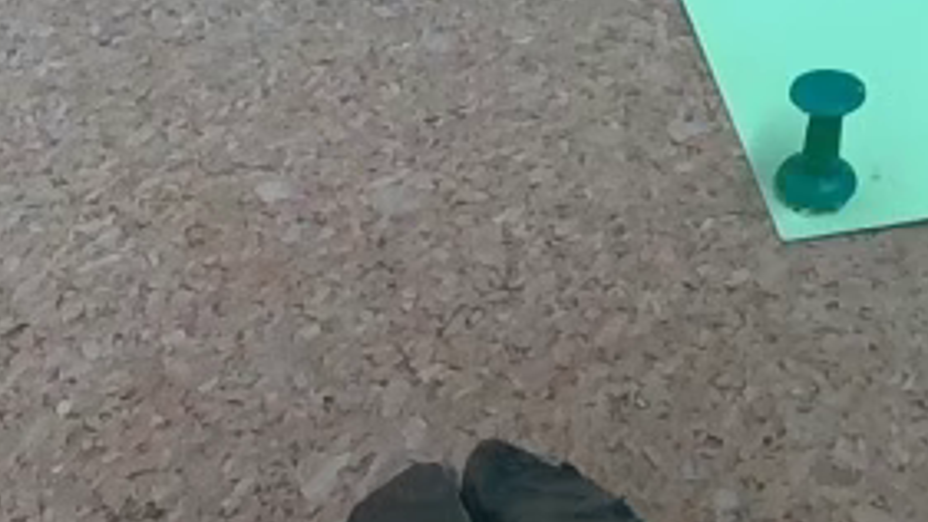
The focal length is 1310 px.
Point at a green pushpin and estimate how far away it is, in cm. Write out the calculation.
Position in the image: (814, 180)
Endpoints: (814, 213), (825, 72)
Size in pixels = √((825 − 814)² + (213 − 72)²) = 141 px
Real size ≈ 1.4 cm
Depth = focal length × real size / size in pixels = 1310 × 1.4 / 141 = 13.0 cm
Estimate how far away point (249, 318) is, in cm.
12.2
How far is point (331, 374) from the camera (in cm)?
11.7
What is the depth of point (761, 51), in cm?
14.5
